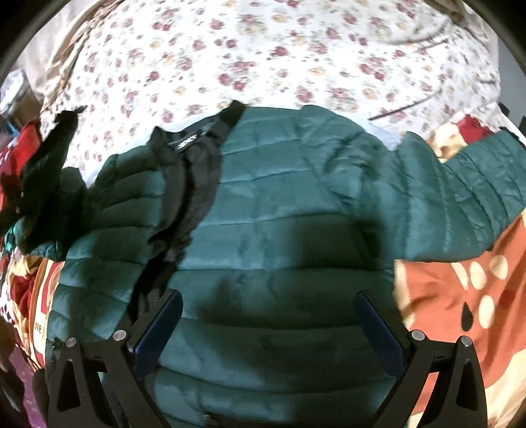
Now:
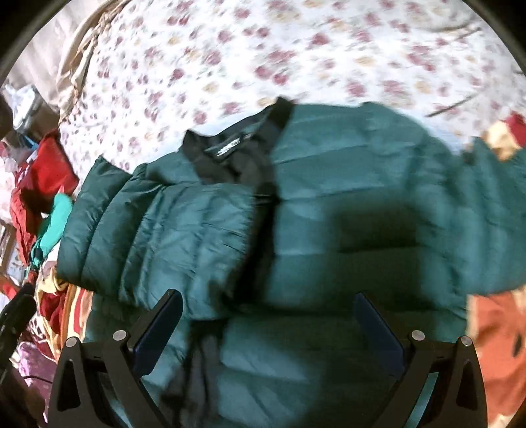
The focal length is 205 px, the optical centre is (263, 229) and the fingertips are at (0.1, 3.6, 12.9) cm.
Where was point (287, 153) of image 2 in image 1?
[234, 146]
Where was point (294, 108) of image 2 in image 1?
[245, 110]
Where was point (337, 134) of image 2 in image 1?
[277, 130]
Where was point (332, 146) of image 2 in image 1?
[271, 140]
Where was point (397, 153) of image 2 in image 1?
[324, 144]
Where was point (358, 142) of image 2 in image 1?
[293, 137]
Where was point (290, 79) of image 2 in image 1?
[247, 86]
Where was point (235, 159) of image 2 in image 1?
[191, 151]
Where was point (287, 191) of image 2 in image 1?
[230, 176]
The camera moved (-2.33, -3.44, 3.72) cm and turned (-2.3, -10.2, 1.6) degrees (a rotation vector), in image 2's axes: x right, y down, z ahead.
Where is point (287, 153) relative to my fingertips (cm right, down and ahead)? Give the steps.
Match in image 1: (234, 146)
Lens distortion: too large to triangulate
Depth by eye ≈ 20.9 cm
Right of the camera ≈ 2.6 cm
Down from the camera ≈ -8.2 cm
From the fingertips = (right, down, depth) − fingertips = (2.6, -8.2, 20.9) − (0.1, 3.6, 12.9) = (2.5, -11.8, 8.0) cm
Between the fingers? no
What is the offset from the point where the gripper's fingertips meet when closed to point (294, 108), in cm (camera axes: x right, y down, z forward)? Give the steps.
Match in image 1: (245, 110)
Lens distortion: too large to triangulate
Depth by eye ≈ 21.7 cm
Right of the camera ≈ 3.8 cm
Down from the camera ≈ -14.9 cm
From the fingertips = (right, down, depth) − fingertips = (3.8, -14.9, 21.7) − (0.1, 3.6, 12.9) = (3.7, -18.5, 8.8) cm
Between the fingers? no
